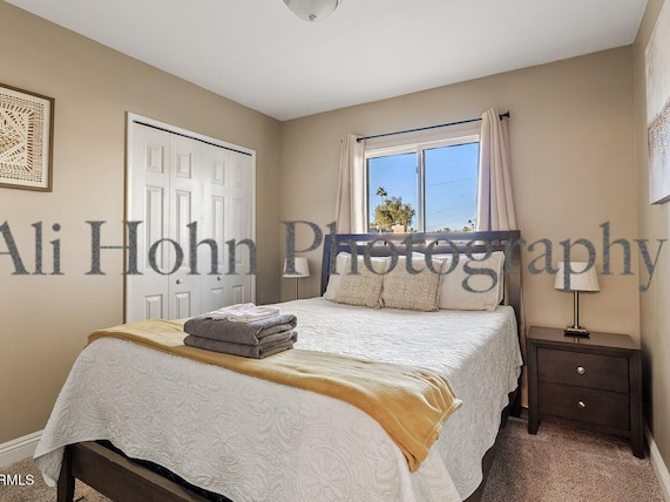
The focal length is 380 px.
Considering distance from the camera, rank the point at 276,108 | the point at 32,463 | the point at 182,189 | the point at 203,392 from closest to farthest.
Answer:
the point at 203,392 < the point at 32,463 < the point at 182,189 < the point at 276,108

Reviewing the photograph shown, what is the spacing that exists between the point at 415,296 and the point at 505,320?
2.03ft

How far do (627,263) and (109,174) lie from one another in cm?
379

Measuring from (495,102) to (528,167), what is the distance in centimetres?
62

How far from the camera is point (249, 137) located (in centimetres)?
401

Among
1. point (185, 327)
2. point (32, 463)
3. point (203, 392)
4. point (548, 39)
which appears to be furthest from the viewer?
point (548, 39)

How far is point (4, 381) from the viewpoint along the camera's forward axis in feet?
7.33

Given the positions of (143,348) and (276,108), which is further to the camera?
(276,108)

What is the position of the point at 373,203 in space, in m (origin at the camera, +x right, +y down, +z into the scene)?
(0.39, -0.48, 3.92)

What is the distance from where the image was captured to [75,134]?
256cm

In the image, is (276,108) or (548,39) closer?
(548,39)

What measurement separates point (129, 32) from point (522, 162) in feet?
10.0

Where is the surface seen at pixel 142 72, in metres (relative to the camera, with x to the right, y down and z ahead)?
(-1.52, -1.41, 2.99)

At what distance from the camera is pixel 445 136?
11.4ft

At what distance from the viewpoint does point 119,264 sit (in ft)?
9.32

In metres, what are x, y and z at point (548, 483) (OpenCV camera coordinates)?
(1.12, 1.23, 2.05)

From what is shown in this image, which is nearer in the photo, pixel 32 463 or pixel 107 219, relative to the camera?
pixel 32 463

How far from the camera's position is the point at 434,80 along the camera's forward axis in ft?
10.9

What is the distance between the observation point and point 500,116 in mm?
3181

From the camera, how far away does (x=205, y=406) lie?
136 cm

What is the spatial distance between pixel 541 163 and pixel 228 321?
9.00 feet

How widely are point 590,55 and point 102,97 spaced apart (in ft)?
11.8

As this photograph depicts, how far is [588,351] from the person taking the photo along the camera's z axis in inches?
97.6
